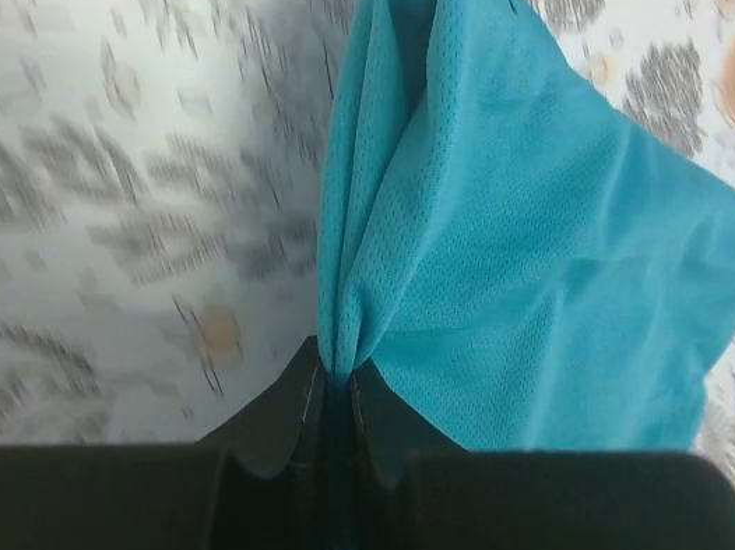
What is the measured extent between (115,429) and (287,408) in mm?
78

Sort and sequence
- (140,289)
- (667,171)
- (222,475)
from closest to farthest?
(222,475), (140,289), (667,171)

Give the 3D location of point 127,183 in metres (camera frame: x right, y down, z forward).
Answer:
(-0.060, -0.023, 0.134)

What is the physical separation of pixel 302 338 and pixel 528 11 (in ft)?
0.372

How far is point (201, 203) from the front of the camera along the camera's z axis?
0.471 ft

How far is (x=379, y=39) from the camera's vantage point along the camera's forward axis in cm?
12.1

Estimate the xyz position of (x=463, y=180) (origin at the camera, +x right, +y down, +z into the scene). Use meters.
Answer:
(0.026, -0.026, 0.153)

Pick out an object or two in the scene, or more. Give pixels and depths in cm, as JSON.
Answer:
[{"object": "teal t-shirt", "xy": [533, 253], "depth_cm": 17.7}]

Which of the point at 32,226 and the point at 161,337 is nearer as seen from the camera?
the point at 32,226

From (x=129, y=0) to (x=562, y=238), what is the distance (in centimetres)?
14.1

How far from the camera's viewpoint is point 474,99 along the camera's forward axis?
14.5cm

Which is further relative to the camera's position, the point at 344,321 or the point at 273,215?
the point at 273,215

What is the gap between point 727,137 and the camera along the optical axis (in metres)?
0.254

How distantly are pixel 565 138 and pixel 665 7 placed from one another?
89mm

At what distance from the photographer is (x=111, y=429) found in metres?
0.144

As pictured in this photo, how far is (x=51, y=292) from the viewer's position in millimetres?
130

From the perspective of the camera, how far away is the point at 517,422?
0.624 feet

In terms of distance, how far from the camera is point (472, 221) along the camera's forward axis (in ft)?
0.533
